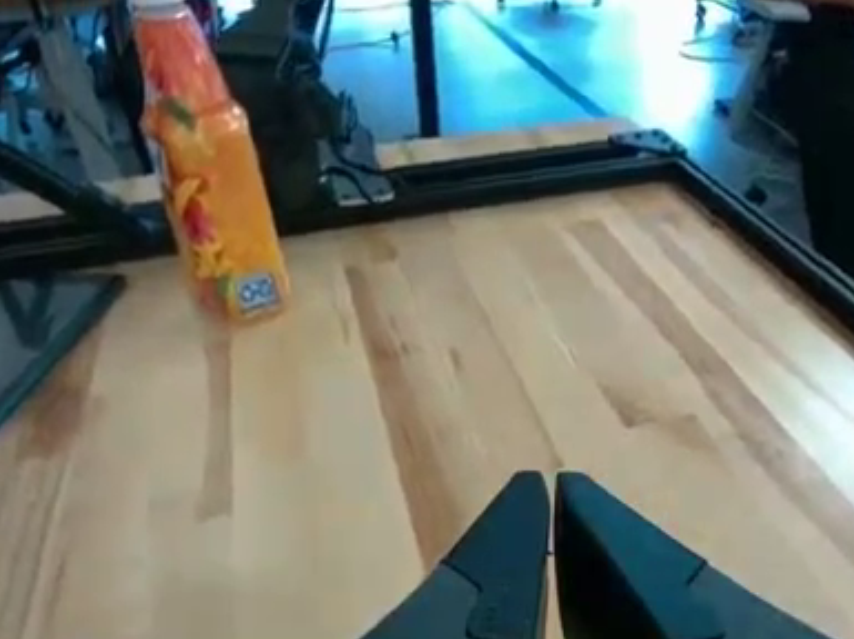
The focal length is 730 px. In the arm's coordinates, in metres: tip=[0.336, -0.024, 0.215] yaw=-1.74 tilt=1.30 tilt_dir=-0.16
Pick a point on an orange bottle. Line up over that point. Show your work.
Orange bottle: at (207, 176)
Going straight down, the gripper lands: below the picture
Gap right in the picture ≈ -0.208 m
Gap up in the picture ≈ 0.390 m
Picture right, in the arm's axes = (cos(yaw), sin(yaw)) = (cos(-1.74), sin(-1.74)) = (-0.168, -0.986)
Picture up, in the arm's axes = (-sin(yaw), cos(yaw)) = (0.986, -0.168)
Move = gap right * picture right + gap up * picture up = -0.208 * (-0.168, -0.986) + 0.390 * (0.986, -0.168) = (0.419, 0.140) m
New position = tip + move = (0.336, -0.024) + (0.419, 0.140) = (0.755, 0.116) m
Length of the move = sqrt(0.419^2 + 0.140^2) = 0.442 m
Already lined up (within 0.02 m)? 0.442 >= 0.02, so no
